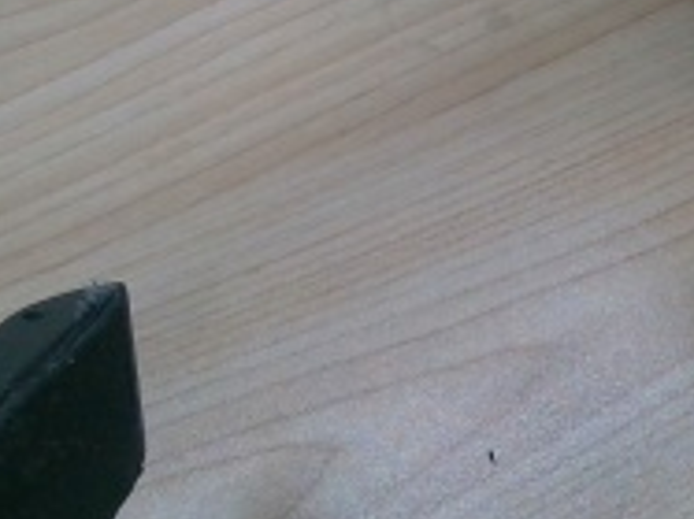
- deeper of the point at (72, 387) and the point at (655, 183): the point at (655, 183)
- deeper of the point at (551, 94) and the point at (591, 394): the point at (551, 94)
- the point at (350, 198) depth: 6 inches
